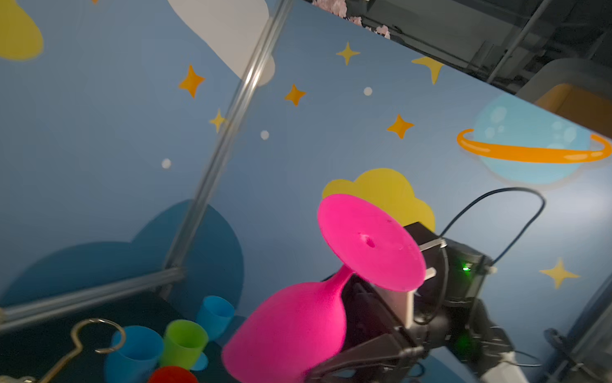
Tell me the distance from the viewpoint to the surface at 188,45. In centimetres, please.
roughly 63.6 centimeters
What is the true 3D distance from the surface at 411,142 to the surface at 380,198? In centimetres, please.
roughly 15.2 centimeters
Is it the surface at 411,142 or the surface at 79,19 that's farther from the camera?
the surface at 411,142
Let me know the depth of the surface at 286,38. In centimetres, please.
roughly 83.8 centimeters
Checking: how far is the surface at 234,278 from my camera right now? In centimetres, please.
roughly 84.4 centimeters
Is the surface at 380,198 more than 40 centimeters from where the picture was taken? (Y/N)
Y
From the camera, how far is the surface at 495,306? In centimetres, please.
roughly 65.1 centimeters
